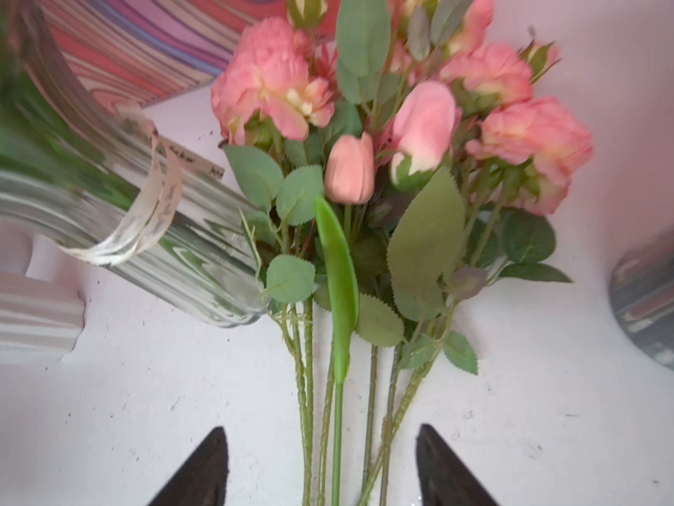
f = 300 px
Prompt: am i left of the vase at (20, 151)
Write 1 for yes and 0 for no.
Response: 0

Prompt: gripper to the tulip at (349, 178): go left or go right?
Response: right

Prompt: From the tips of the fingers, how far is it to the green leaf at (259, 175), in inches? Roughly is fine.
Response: 7 in

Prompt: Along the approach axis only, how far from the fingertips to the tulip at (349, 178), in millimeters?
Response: 139 mm

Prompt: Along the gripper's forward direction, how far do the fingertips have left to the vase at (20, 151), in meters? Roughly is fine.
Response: 0.05 m

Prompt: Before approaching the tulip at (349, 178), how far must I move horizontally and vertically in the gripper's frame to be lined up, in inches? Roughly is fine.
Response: right: 1 in, up: 2 in

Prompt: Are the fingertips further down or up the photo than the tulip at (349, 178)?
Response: down

